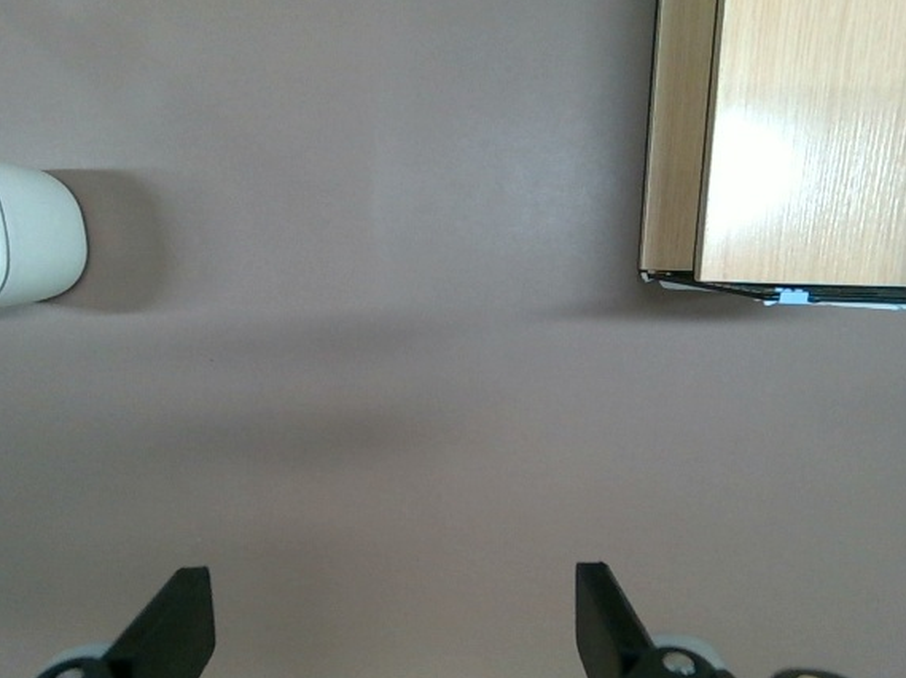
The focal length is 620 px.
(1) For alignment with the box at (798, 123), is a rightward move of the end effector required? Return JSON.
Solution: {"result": true}
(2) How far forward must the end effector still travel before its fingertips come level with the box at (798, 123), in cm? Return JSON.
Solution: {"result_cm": 27.9}
